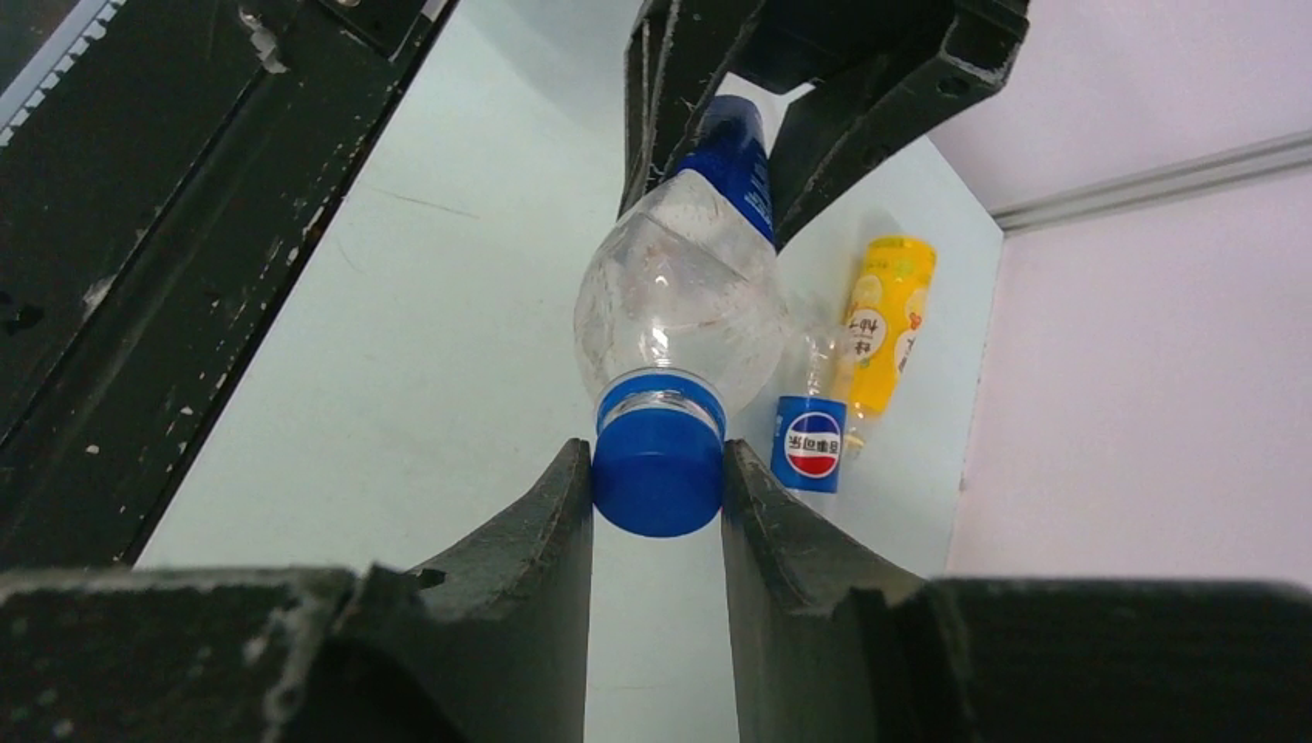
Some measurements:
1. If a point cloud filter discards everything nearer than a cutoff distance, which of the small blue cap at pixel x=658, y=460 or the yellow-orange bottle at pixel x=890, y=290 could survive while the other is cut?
the yellow-orange bottle
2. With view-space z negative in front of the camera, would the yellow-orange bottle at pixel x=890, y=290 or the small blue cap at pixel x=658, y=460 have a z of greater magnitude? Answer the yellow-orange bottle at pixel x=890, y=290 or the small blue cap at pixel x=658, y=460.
the yellow-orange bottle
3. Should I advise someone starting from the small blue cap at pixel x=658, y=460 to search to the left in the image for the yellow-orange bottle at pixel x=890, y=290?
no
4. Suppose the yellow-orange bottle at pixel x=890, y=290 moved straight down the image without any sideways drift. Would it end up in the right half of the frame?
yes
